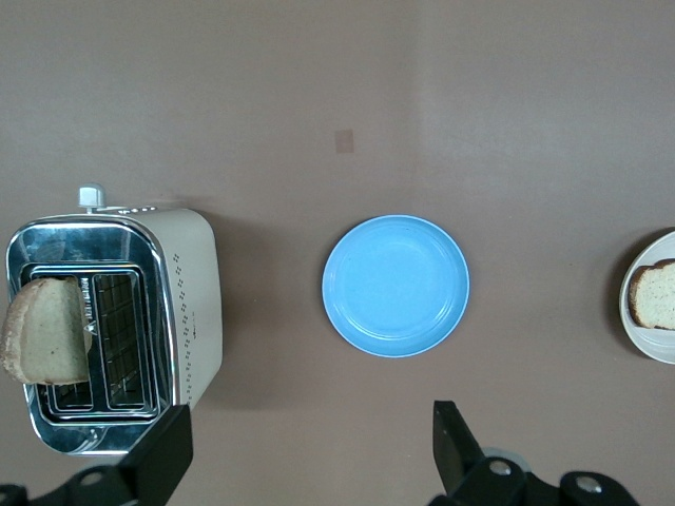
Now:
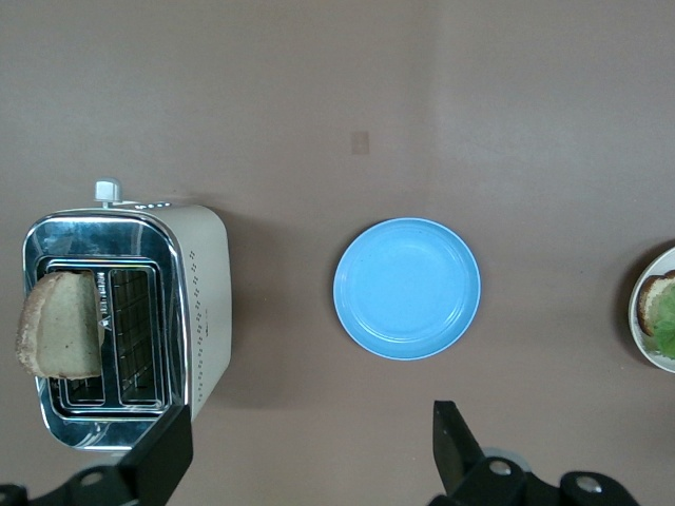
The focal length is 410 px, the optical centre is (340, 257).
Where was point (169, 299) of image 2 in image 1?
[153, 303]
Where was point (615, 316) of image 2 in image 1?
[606, 308]
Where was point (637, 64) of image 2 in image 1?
[619, 55]
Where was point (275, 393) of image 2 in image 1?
[268, 394]
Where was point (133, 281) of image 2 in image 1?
[119, 286]
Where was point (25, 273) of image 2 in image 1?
[10, 281]
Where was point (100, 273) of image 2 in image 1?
[84, 278]
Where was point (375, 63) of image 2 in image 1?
[357, 62]
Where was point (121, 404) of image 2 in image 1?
[110, 408]
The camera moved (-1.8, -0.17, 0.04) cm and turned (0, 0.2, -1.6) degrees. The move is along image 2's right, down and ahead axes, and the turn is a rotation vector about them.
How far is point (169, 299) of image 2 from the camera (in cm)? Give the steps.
Match in image 1: (153, 303)
Lens distortion: small
Without the rotation = (153, 303) rotated by (0, -0.2, 1.6) degrees = (150, 298)
Shift in x = 150 − 169 = -19 px
Pixels from centre = 150 − 340 = -190 px
Depth = (focal length × move right − pixels from centre × move ahead) / shift = (410 × (-1.8) − (-190) × 0.04) / (-19) = (-738 − (-7.6)) / (-19) = -730.4 / (-19) = 38.4 cm
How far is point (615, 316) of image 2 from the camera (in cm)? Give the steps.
Match in image 1: (606, 308)
Lens distortion: small
Without the rotation = (606, 308) rotated by (0, -0.2, 1.6) degrees = (602, 315)
Shift in x = 602 − 615 = -13 px
Pixels from centre = 602 − 340 = 262 px
Depth = (focal length × move right − pixels from centre × move ahead) / shift = (410 × (-1.8) − 262 × 0.04) / (-13) = (-738 − 10.48) / (-13) = -748.48 / (-13) = 57.6 cm
